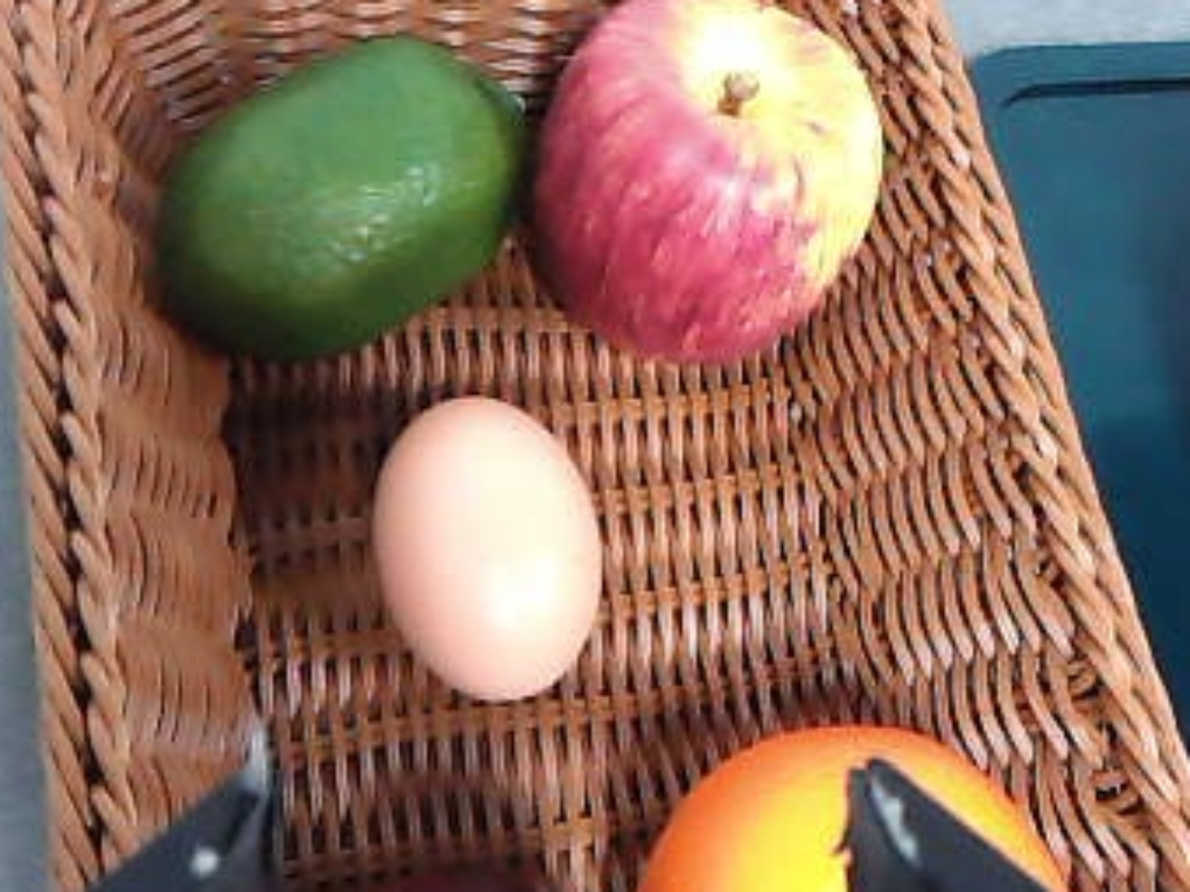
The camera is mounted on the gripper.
Operator: What are the coordinates, in inches, of the egg in a camera-centered frame with axes x forward, y right, z up?
Robot: (11.7, -0.7, -0.8)
